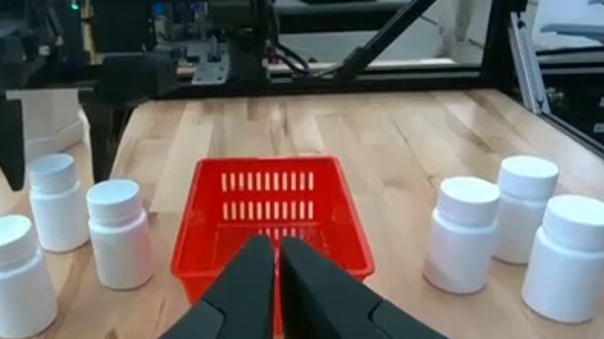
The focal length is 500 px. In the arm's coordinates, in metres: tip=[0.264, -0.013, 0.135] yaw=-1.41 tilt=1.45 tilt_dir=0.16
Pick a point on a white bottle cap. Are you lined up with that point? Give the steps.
White bottle cap: at (526, 174)
Spot straight below the gripper: below the image
Error right in the image ≈ 0.153 m
Error up in the image ≈ 0.158 m
Image right, in the arm's axes = (cos(yaw), sin(yaw)) = (cos(-1.41), sin(-1.41)) = (0.160, -0.987)
Image up, in the arm's axes = (-sin(yaw), cos(yaw)) = (0.987, 0.160)
Move = error right × image right + error up × image up = 0.153 × (0.160, -0.987) + 0.158 × (0.987, 0.160) = (0.180, -0.126) m
Target = tip + move = (0.264, -0.013) + (0.180, -0.126) = (0.444, -0.139) m
Length of the move = √(0.180² + (-0.126)²) = 0.220 m
Lined up (within 0.02 m)? 0.220 ≥ 0.02, so no
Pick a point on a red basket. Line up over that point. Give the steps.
Red basket: at (276, 197)
Spot straight below the gripper: below the image
Error right in the image ≈ 0.018 m
Error up in the image ≈ 0.223 m
Image right, in the arm's axes = (cos(yaw), sin(yaw)) = (cos(-1.41), sin(-1.41)) = (0.160, -0.987)
Image up, in the arm's axes = (-sin(yaw), cos(yaw)) = (0.987, 0.160)
Move = error right × image right + error up × image up = 0.018 × (0.160, -0.987) + 0.223 × (0.987, 0.160) = (0.223, 0.018) m
Target = tip + move = (0.264, -0.013) + (0.223, 0.018) = (0.487, 0.005) m
Length of the move = √(0.223² + 0.018²) = 0.224 m
Lined up to begin with (within 0.02 m)? 0.224 ≥ 0.02, so no
